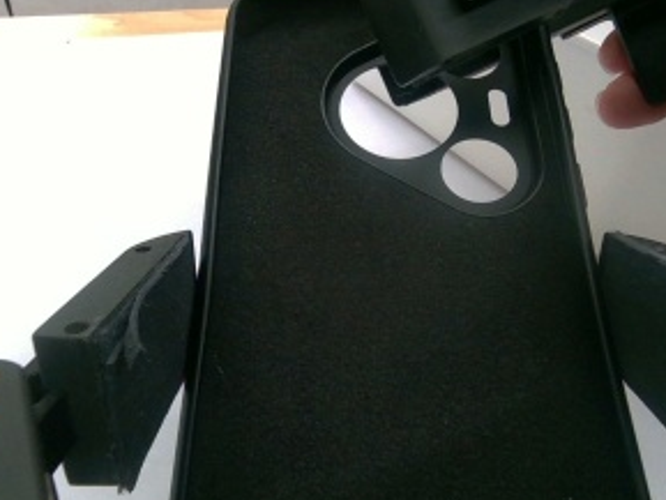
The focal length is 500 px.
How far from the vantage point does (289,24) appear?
118 mm

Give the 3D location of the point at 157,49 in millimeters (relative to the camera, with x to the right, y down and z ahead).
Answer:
(-124, -142, 357)

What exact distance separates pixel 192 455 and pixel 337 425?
0.90 inches

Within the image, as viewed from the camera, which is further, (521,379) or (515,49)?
(515,49)

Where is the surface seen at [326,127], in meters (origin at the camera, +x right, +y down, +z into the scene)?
(-0.001, -0.026, 0.106)

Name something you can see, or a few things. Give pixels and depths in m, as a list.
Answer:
- case (386, 367): 0.083 m

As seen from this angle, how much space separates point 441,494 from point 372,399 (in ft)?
0.06

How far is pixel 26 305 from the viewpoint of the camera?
0.18 m

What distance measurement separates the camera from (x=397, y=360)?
84 mm

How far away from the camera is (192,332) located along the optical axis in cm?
8.6

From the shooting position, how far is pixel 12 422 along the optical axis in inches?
2.10

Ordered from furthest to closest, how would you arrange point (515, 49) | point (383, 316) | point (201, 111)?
point (201, 111) > point (515, 49) > point (383, 316)

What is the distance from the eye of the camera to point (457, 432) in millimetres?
78

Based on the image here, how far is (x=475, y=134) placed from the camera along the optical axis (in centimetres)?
10.6

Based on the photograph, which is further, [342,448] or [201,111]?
[201,111]

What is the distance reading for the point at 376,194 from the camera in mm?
99

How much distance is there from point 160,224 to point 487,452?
18.5 cm
